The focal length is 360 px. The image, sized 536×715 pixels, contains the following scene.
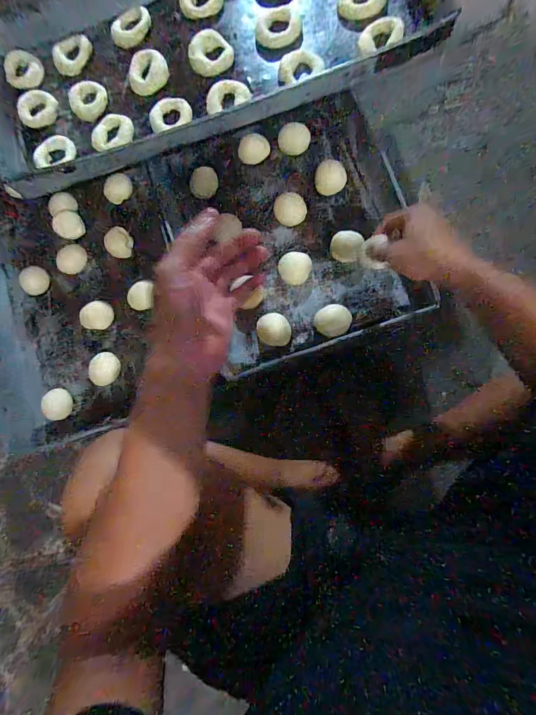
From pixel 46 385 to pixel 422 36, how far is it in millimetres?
880

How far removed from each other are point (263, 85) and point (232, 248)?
287 millimetres

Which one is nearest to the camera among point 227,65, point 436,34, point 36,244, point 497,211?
point 497,211

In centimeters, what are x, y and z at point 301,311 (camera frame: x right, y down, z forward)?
(5.9, -8.1, 62.6)

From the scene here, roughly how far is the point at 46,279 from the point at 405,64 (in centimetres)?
76.3

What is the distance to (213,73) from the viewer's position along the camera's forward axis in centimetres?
65.6

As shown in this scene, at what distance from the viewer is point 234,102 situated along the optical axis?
637 mm

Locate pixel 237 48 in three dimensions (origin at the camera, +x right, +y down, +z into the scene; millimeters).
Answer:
(-56, -570, 657)

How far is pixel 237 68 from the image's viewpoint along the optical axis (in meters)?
0.65

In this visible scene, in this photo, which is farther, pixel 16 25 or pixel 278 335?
pixel 16 25

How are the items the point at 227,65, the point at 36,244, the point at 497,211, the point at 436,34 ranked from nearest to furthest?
the point at 497,211 < the point at 436,34 < the point at 227,65 < the point at 36,244

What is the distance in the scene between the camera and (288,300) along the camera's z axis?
2.089ft

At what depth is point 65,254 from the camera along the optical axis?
0.71 m

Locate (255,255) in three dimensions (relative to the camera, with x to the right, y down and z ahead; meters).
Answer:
(-0.023, -0.191, 0.669)

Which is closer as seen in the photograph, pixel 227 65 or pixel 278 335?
pixel 278 335

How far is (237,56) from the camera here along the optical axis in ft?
2.15

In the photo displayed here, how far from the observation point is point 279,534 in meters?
0.38

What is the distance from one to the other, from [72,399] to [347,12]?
87.3 cm

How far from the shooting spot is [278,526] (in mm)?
381

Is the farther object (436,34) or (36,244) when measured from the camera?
(36,244)

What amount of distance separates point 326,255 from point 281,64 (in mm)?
338

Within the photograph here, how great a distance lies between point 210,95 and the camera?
2.085 ft

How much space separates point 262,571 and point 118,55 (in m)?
0.94
